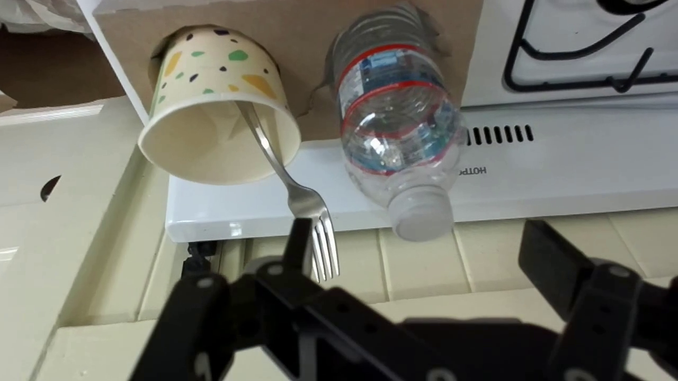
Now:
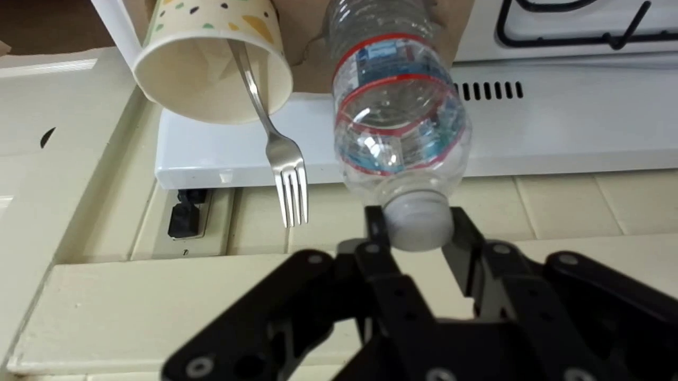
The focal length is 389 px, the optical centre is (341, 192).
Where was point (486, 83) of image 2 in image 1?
[496, 127]
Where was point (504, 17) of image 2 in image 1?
[511, 64]
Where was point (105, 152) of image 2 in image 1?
[110, 203]
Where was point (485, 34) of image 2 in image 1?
[493, 79]
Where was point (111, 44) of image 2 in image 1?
[118, 95]
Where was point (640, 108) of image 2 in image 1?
[649, 148]
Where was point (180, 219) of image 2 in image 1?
[191, 273]
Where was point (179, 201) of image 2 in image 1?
[189, 254]
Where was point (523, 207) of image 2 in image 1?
hidden
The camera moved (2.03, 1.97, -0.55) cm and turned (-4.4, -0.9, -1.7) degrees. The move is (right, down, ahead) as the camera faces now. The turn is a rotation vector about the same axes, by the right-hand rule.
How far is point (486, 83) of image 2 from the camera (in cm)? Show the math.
In image 1: (496, 127)
Lens distortion: small
Without the rotation = (496, 127) rotated by (4.4, 0.9, 1.7) degrees = (508, 100)
Parallax in x = 508 − 486 = 22 px
Pixels from centre = 508 − 341 = 167 px
Depth = (focal length × move right − pixels from centre × move ahead) / parallax = (389 × 2.03 − 167 × (-0.55)) / 22 = (789.67 − (-91.85)) / 22 = 881.52 / 22 = 40.1 cm
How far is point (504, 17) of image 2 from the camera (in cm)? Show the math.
In image 1: (511, 64)
Lens distortion: small
Without the rotation = (511, 64) rotated by (4.4, 0.9, 1.7) degrees = (528, 34)
Parallax in x = 528 − 504 = 24 px
Pixels from centre = 528 − 341 = 187 px
Depth = (focal length × move right − pixels from centre × move ahead) / parallax = (389 × 2.03 − 187 × (-0.55)) / 24 = (789.67 − (-102.85)) / 24 = 892.52 / 24 = 37.2 cm
